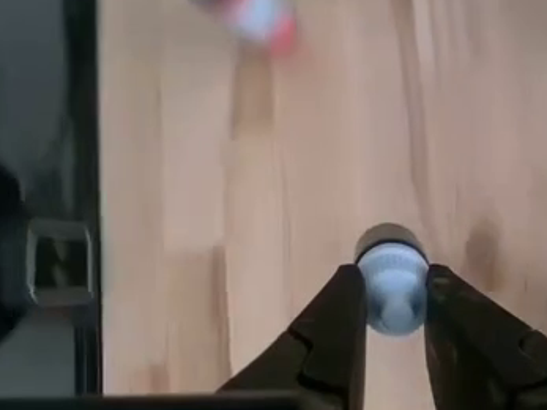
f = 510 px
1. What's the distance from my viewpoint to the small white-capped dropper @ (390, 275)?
approx. 4.1 in
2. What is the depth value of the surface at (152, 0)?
approx. 14.7 in
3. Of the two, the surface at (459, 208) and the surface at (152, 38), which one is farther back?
the surface at (152, 38)
